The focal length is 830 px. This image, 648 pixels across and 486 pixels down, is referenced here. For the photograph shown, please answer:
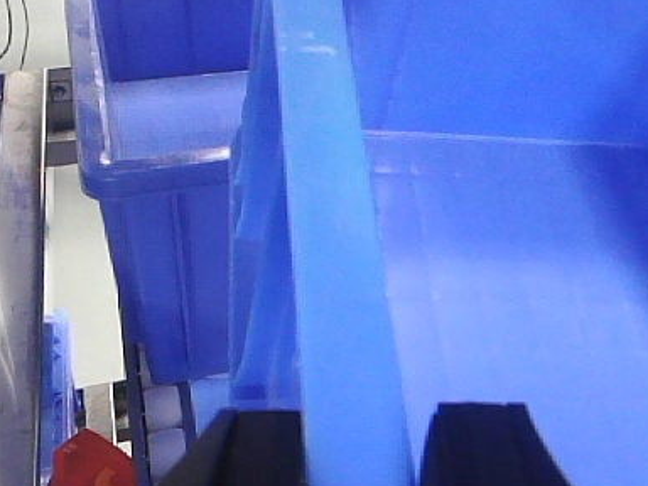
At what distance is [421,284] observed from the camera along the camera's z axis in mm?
328

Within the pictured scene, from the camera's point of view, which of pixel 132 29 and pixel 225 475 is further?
pixel 132 29

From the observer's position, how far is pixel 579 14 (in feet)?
1.09

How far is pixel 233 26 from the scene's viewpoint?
0.82 m

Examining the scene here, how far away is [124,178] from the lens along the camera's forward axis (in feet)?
1.41

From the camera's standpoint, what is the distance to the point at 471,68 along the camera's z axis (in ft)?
1.15

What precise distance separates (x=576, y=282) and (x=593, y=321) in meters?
0.02

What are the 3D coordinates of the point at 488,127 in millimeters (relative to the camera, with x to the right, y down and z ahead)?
(75, -53, 378)

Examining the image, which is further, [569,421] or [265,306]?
[569,421]

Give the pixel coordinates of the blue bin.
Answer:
(326, 186)

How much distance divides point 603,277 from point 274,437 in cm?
26.7

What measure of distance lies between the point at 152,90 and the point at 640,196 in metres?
0.54

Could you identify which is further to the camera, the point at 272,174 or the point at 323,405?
the point at 272,174

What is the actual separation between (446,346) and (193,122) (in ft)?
1.65

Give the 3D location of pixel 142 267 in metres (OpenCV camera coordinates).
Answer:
(-0.102, 0.014, 0.477)

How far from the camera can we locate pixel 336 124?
0.16m

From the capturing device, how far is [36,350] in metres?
0.54

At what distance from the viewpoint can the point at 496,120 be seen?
37.4cm
